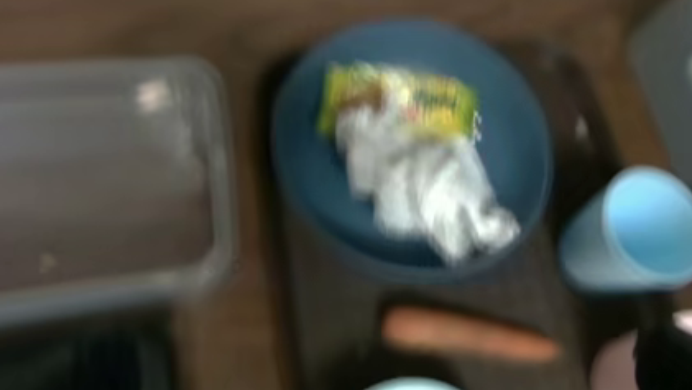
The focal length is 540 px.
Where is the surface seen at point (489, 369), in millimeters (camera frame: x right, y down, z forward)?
(101, 122, 377)

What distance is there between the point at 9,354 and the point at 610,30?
1.820 ft

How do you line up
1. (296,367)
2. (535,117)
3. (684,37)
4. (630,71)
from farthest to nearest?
1. (630,71)
2. (684,37)
3. (535,117)
4. (296,367)

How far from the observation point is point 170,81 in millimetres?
419

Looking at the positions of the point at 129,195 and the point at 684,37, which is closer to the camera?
the point at 129,195

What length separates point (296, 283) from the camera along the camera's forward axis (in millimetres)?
381

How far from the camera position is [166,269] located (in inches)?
14.66

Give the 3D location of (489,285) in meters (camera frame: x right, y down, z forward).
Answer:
(0.107, 0.067, 0.397)

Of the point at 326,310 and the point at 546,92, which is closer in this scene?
the point at 326,310

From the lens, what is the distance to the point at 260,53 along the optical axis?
0.441 metres

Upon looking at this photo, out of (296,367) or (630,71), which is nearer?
(296,367)

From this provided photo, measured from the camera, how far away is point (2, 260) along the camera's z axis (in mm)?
363

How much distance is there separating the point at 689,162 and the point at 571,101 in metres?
0.112

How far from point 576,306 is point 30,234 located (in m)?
0.390

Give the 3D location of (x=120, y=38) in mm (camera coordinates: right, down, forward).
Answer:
(-178, -125, 430)

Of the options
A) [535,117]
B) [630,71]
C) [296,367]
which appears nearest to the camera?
[296,367]

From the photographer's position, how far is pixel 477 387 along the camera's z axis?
0.372 meters

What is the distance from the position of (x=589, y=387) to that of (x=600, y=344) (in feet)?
0.109

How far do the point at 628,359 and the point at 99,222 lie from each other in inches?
14.56

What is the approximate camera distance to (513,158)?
0.405 m

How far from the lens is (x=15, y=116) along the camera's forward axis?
15.56 inches

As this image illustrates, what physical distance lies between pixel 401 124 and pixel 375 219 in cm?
7.4

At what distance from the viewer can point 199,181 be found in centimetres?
39.7
